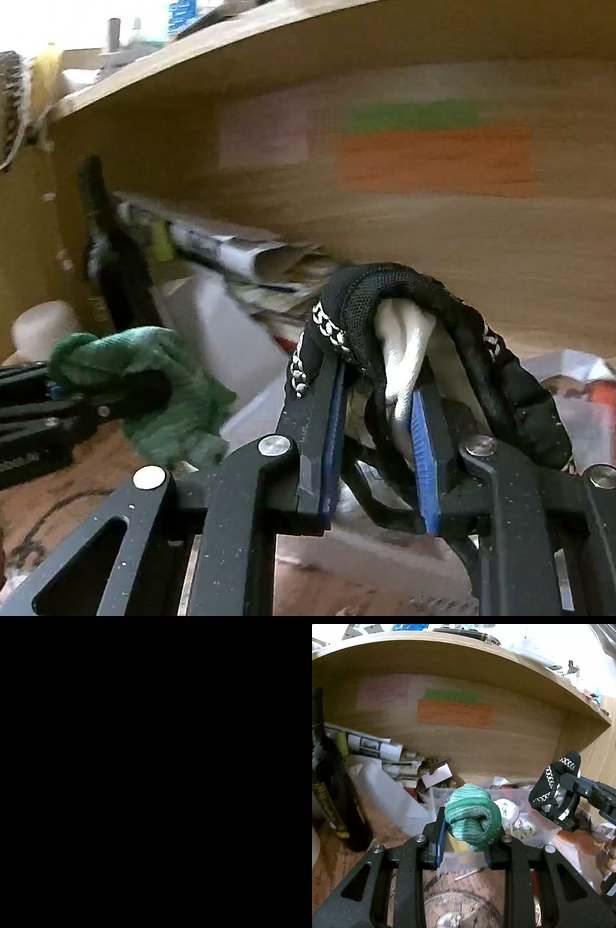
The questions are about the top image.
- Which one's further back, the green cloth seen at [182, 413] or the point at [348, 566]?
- the point at [348, 566]
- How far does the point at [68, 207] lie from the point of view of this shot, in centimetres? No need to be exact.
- approximately 42 centimetres
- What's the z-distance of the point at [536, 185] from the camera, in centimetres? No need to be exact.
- approximately 31 centimetres
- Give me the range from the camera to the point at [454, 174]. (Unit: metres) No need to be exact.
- approximately 0.36 metres
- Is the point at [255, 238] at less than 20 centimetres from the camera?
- no
